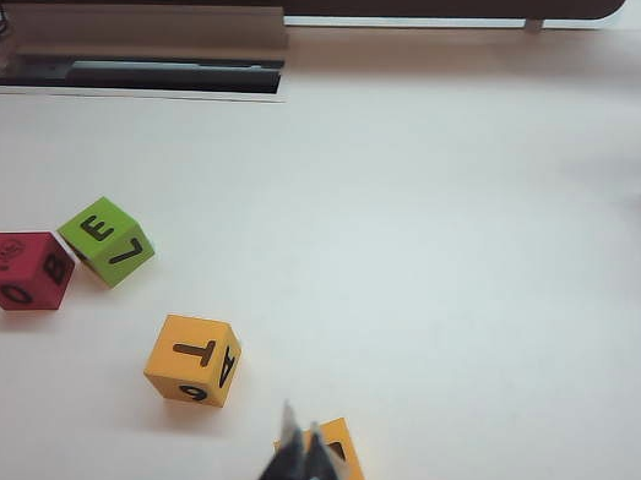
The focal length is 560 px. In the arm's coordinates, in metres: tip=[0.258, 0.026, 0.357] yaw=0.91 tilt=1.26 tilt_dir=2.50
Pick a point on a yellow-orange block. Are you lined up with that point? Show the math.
Yellow-orange block: at (343, 461)
Spot straight below the gripper: below the picture
Offset right in the picture ≈ -0.017 m
Offset up in the picture ≈ 0.090 m
Picture right, in the arm's axes = (cos(yaw), sin(yaw)) = (cos(0.91), sin(0.91)) = (0.614, 0.790)
Picture up, in the arm's axes = (-sin(yaw), cos(yaw)) = (-0.790, 0.614)
Move = offset right * picture right + offset up * picture up = -0.017 * (0.614, 0.790) + 0.090 * (-0.790, 0.614) = (-0.082, 0.042) m
Target = tip + move = (0.258, 0.026) + (-0.082, 0.042) = (0.176, 0.068) m
Distance to move = sqrt((-0.082)^2 + 0.042^2) = 0.092 m
Lined up (within 0.02 m)? 0.092 >= 0.02, so no
